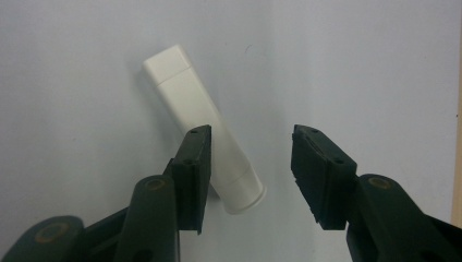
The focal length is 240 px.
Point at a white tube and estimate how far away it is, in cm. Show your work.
Location: (198, 123)
Edge pixels: (159, 52), (250, 207)
Size in pixels = √((250 - 159)² + (207 - 52)²) = 180 px
Real size ≈ 8.3 cm
Depth = focal length × real size / size in pixels = 240 × 8.3 / 180 = 11.1 cm
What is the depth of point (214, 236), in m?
0.147
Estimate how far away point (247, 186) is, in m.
0.105
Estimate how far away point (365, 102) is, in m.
0.182
